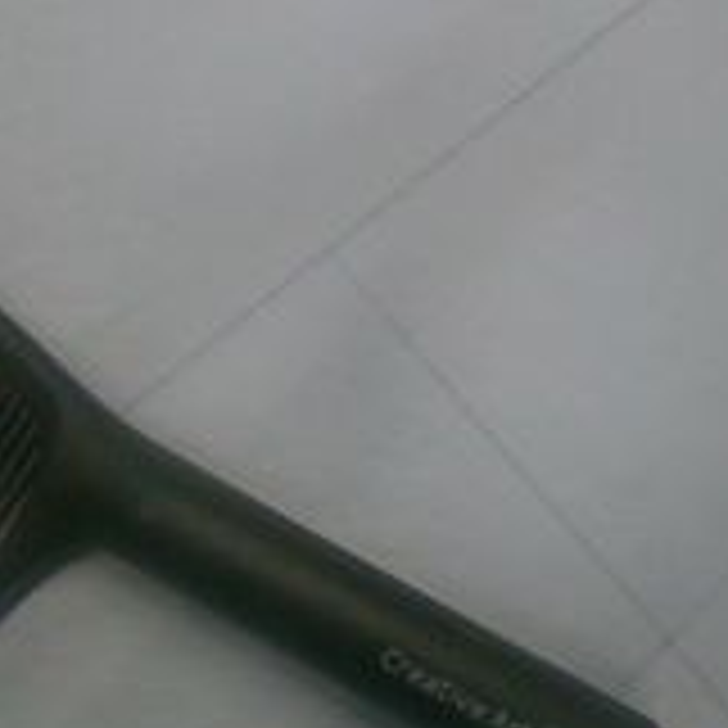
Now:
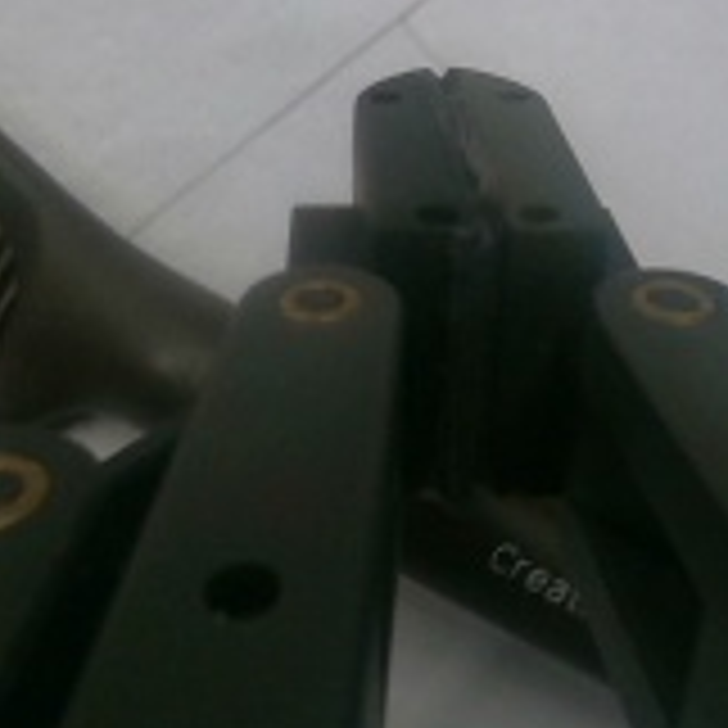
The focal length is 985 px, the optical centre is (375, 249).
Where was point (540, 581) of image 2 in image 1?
[418, 677]
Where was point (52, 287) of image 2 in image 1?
[65, 453]
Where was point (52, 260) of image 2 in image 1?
[66, 433]
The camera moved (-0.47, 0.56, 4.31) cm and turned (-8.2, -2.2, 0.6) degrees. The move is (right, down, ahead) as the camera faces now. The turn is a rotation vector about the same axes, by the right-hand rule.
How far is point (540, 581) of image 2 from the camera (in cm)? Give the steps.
Same point in image 1: (418, 677)
Lens distortion: small
Corrected for the turn = (418, 677) rotated by (8.2, 2.2, -0.6) degrees = (457, 518)
Shift in x = 457 - 540 = -83 px
Pixels from centre = 457 - 375 = 82 px
Depth = (focal length · move right - pixels from centre · move ahead) / shift = (985 · (-0.47) - 82 · 4.31) / (-83) = (-462.95 - 353.42) / (-83) = -816.37 / (-83) = 9.8 cm
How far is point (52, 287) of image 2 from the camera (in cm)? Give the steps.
Same point in image 1: (65, 453)
Lens distortion: small
Corrected for the turn = (65, 453) rotated by (8.2, 2.2, -0.6) degrees = (113, 311)
Shift in x = 113 - 52 = 61 px
Pixels from centre = 113 - 375 = -262 px
Depth = (focal length · move right - pixels from centre · move ahead) / shift = (985 · (-0.47) - (-262) · 4.31) / 61 = (-462.95 - (-1129.22)) / 61 = 666.27 / 61 = 10.9 cm
